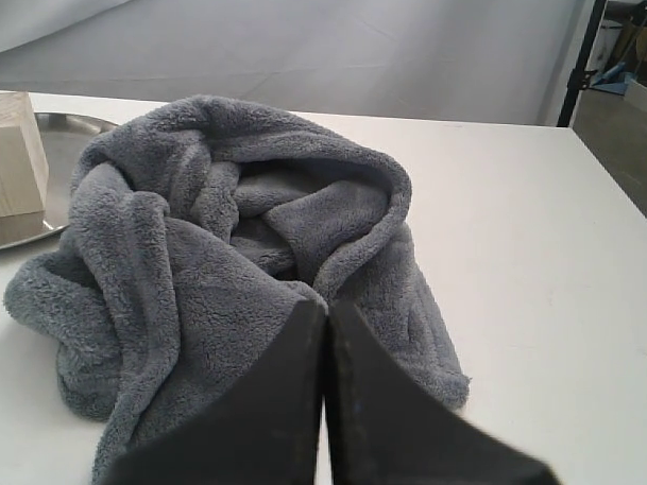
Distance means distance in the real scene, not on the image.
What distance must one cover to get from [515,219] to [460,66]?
739mm

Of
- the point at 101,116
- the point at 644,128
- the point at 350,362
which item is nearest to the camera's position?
the point at 350,362

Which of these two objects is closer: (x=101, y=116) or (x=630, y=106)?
(x=101, y=116)

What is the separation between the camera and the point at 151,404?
0.937 feet

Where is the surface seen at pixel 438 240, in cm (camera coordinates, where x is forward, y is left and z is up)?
(46.5, -10.2, 0.2)

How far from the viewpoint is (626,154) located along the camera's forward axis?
7.288 ft

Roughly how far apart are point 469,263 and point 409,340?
0.416 feet

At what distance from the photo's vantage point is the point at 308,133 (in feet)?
1.246

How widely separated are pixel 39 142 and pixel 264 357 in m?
0.482

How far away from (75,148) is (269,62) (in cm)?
69.9

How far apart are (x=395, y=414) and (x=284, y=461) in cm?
2.0

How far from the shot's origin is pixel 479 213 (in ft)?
1.657

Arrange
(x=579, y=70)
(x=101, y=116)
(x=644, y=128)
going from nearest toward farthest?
(x=101, y=116) < (x=579, y=70) < (x=644, y=128)

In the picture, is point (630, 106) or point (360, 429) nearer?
point (360, 429)

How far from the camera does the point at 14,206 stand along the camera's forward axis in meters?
0.447

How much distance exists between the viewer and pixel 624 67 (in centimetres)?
306.9

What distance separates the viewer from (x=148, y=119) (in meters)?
0.363

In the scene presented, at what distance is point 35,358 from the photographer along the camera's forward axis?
1.089 feet

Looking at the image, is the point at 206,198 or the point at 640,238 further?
the point at 640,238

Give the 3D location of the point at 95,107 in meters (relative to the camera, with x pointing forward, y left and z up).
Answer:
(0.655, 0.288, 0.170)

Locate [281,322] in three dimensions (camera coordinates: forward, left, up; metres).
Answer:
(0.286, 0.023, -0.043)

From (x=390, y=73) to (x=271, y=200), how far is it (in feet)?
2.893

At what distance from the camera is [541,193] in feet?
1.776
